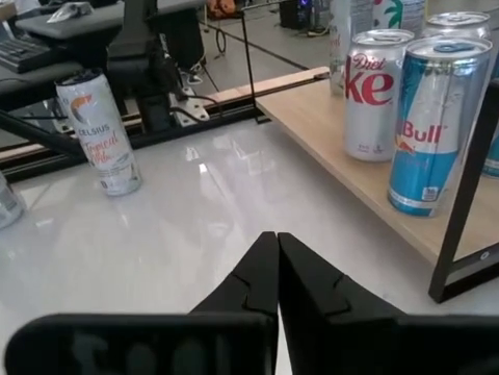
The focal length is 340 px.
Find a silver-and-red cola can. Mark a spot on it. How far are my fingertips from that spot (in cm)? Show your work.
Where the fingertips would meet: at (278, 247), depth ≈ 10.9 cm
Silver-and-red cola can: at (373, 66), depth ≈ 29.7 cm
Forward = object depth − fingertip depth = 29.7 − 10.9 = 18.8 cm
Right of the fingertips ≈ 10.3 cm
Down from the fingertips ≈ -12.8 cm
Straight-line distance = √(forward² + right² + down²) = √(18.8² + 10.3² + (-12.8)²) = 25.0 cm
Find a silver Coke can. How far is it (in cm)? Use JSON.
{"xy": [456, 24], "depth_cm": 32.0}
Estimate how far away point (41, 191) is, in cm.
49.6
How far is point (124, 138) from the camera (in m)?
0.427
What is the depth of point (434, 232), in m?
0.268
